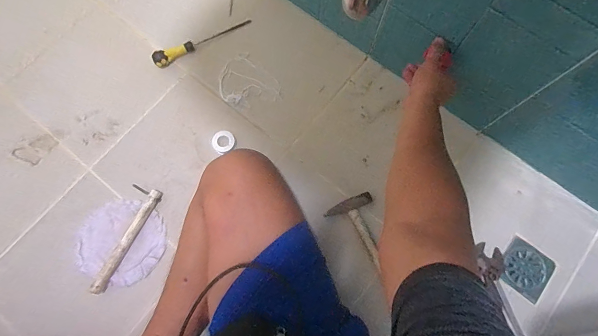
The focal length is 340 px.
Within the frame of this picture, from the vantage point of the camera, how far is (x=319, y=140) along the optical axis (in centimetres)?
75.4

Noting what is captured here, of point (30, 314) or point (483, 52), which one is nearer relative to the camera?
point (483, 52)

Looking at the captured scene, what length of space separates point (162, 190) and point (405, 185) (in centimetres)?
51.7

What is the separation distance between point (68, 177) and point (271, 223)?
1.737ft

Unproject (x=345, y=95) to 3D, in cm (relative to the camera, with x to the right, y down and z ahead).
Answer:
(10.7, -16.8, 78.5)

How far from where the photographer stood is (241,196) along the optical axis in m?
0.54

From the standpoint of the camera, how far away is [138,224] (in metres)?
0.69

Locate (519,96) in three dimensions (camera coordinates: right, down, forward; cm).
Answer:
(39.5, -12.8, 60.6)

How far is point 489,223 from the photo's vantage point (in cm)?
70.9

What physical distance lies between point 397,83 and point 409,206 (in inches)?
18.53

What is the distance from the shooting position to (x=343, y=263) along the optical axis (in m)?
0.68

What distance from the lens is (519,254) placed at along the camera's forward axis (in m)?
0.70

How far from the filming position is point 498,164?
75.8 centimetres

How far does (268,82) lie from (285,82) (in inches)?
1.54

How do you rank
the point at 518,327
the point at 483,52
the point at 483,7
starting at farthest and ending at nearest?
the point at 518,327, the point at 483,52, the point at 483,7

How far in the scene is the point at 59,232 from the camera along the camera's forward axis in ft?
2.32

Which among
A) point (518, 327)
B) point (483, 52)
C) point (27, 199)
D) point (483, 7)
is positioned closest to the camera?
point (483, 7)

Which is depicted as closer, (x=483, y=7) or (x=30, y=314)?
(x=483, y=7)

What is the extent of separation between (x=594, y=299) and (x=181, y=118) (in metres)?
0.94

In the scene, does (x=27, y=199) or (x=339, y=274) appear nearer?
(x=339, y=274)

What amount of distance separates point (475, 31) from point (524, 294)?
516mm

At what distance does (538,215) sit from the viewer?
72.0 centimetres

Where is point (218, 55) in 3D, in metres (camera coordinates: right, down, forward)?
(-0.191, -0.268, 0.807)
